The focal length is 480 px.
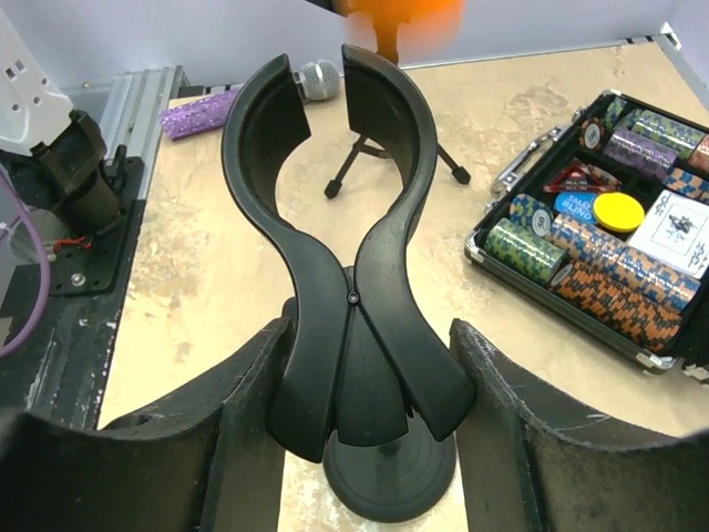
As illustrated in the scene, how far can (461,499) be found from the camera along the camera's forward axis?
1.217ft

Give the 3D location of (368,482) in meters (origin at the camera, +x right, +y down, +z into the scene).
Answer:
(0.011, 0.173, 0.380)

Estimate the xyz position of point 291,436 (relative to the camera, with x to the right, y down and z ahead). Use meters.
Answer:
(-0.014, 0.037, 0.105)

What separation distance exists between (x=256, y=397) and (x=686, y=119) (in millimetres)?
609

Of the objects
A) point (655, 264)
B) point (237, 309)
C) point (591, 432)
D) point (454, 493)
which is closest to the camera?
point (591, 432)

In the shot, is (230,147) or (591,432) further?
(230,147)

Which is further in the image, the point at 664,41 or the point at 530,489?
the point at 664,41

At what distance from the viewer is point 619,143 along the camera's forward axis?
0.51 meters

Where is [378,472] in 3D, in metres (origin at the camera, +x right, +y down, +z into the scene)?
(0.019, 0.166, 0.382)

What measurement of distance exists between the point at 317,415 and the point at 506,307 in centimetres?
38.7

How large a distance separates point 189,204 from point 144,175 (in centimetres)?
8.6

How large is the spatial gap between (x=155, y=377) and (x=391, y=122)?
40.5 cm

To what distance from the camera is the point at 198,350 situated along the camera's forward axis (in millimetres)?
471

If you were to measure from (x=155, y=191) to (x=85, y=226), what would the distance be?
94mm

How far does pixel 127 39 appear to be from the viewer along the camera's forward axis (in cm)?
69.4

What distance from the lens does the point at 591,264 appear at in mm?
438

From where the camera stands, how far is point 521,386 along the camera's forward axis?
0.295ft

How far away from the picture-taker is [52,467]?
0.130ft

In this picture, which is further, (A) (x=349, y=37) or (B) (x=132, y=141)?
(A) (x=349, y=37)

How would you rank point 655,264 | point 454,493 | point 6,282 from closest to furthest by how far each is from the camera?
point 454,493
point 655,264
point 6,282

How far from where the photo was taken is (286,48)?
2.339ft

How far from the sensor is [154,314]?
1.639 feet

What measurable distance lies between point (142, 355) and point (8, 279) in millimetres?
195
